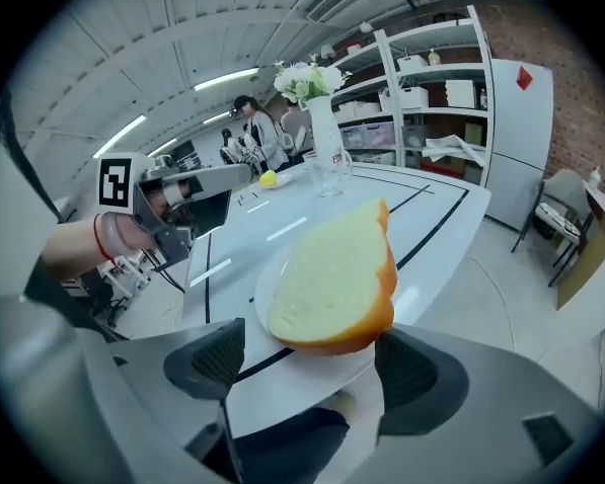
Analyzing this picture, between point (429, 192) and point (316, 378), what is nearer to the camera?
point (316, 378)

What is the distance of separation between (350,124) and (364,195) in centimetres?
260.0

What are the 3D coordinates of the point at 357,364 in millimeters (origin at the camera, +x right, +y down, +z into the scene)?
(43, 96, 96)

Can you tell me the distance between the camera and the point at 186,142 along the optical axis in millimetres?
4270

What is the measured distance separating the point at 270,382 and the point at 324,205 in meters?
0.300

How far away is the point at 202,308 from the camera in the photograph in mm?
185

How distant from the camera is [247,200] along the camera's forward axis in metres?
0.517

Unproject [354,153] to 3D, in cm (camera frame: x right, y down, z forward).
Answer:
(81.6, -142.7, 218.6)

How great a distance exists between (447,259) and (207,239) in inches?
19.17

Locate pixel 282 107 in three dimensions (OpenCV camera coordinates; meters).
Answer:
(-0.619, -3.944, 3.665)

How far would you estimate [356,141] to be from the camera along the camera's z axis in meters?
1.981

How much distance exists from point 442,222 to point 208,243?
1.567ft

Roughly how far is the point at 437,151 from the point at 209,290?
200.1 centimetres

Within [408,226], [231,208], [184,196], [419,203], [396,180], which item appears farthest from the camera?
[231,208]

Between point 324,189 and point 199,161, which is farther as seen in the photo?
point 199,161

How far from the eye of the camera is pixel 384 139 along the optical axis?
161.2cm

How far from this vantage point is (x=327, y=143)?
16.58 inches

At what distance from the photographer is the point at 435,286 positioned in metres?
0.118

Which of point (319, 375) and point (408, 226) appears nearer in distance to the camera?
point (319, 375)

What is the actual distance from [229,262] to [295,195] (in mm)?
250

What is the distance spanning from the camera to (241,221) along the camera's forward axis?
0.390 meters

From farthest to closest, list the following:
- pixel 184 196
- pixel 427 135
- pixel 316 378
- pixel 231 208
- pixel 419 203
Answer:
pixel 427 135 → pixel 231 208 → pixel 419 203 → pixel 184 196 → pixel 316 378

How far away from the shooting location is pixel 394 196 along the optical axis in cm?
26.2
